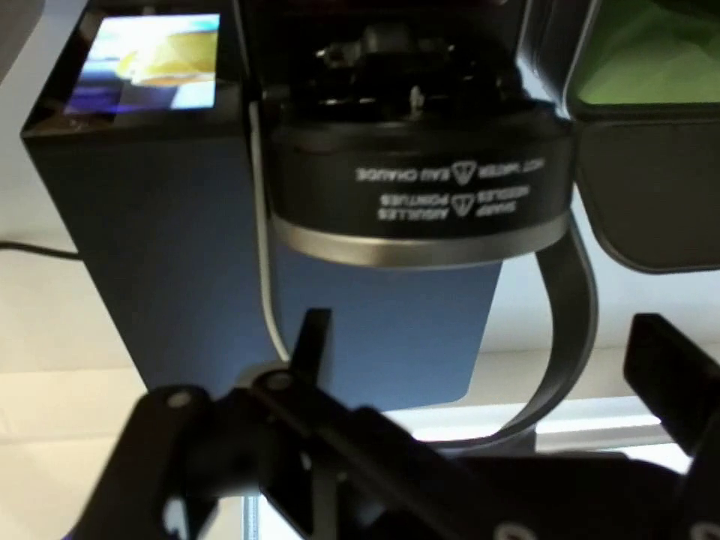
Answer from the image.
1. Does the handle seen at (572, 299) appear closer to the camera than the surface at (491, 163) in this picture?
No
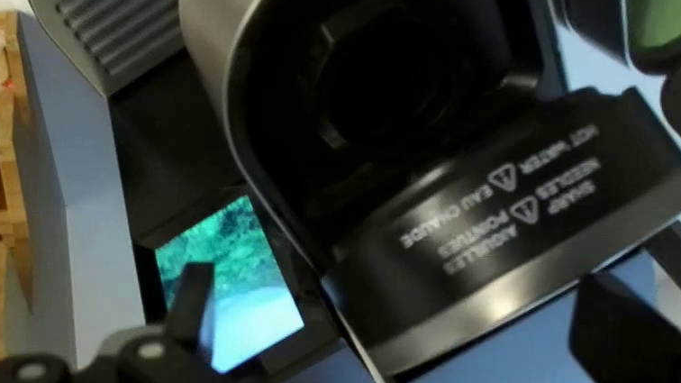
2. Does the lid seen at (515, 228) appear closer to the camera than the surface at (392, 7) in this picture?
Yes
